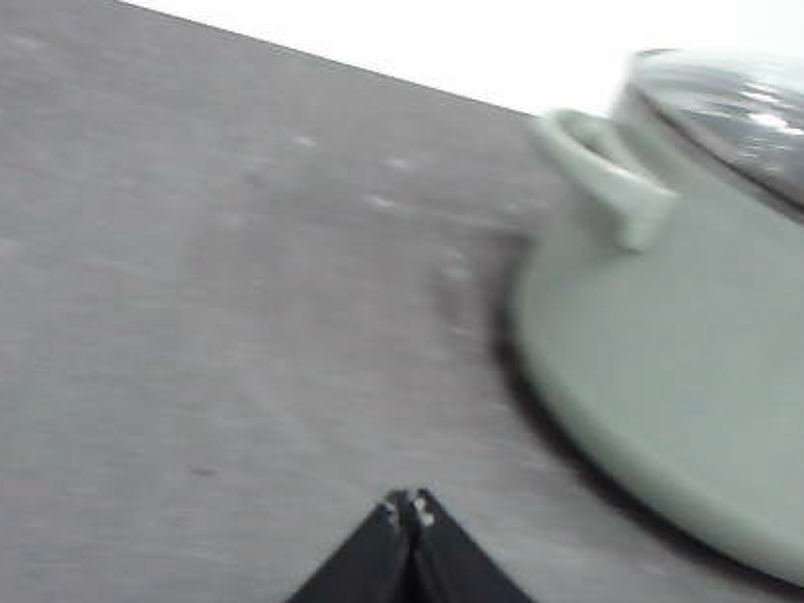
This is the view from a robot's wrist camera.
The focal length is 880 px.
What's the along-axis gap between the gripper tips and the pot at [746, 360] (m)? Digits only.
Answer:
0.164
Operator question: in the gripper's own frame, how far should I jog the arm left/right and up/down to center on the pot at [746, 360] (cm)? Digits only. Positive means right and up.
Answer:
[+11.4, -4.0]
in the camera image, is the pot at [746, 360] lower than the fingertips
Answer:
no
